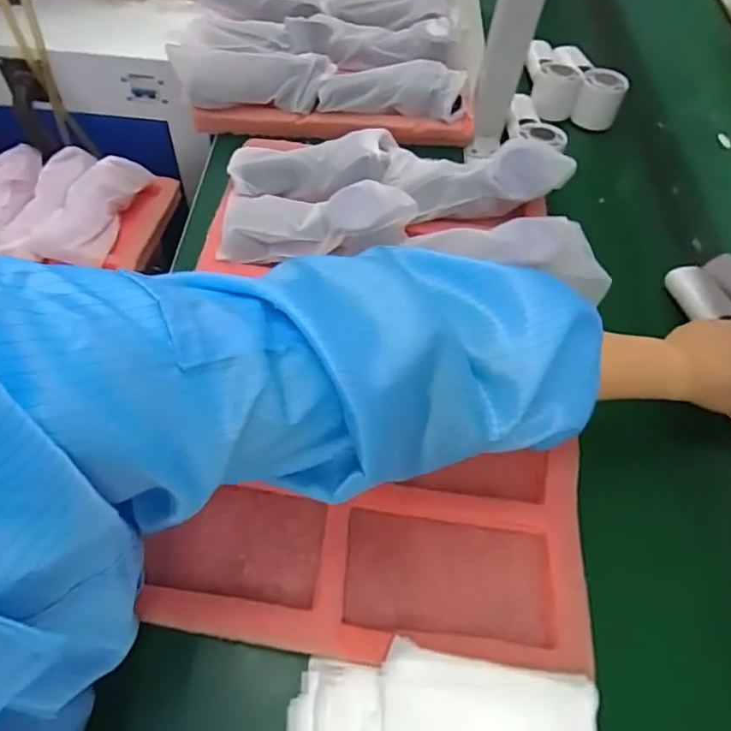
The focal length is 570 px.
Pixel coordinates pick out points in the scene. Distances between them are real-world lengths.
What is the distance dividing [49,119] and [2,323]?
72.8 cm

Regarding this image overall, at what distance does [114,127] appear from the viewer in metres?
0.766

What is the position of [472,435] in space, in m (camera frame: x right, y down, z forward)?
(0.063, 0.039, 0.357)

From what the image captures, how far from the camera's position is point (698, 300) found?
1.854 feet

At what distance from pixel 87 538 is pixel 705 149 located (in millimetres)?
832

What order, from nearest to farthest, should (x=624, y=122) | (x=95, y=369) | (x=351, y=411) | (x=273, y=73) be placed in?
(x=95, y=369) → (x=351, y=411) → (x=273, y=73) → (x=624, y=122)

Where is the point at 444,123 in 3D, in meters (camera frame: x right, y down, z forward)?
(0.091, -0.282, 0.628)

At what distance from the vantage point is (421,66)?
2.017 feet

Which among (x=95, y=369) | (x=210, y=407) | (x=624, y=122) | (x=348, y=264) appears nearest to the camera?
(x=95, y=369)

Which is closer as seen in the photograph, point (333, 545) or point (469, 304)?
point (469, 304)

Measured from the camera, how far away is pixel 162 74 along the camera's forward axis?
0.689 meters

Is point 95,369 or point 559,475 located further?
point 559,475

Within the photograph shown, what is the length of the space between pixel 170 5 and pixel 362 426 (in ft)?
2.464

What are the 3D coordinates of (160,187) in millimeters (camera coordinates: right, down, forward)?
(-284, -248, 742)

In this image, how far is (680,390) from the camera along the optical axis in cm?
42.7

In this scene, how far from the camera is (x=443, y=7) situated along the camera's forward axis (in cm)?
68.8

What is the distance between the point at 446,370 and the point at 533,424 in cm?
7.8

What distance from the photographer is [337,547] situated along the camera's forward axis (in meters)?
0.423

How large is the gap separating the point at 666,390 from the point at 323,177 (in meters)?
0.352

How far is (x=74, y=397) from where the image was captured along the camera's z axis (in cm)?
19.7

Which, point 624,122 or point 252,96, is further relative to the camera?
point 624,122

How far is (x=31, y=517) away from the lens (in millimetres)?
185

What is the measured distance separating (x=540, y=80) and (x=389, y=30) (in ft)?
0.657
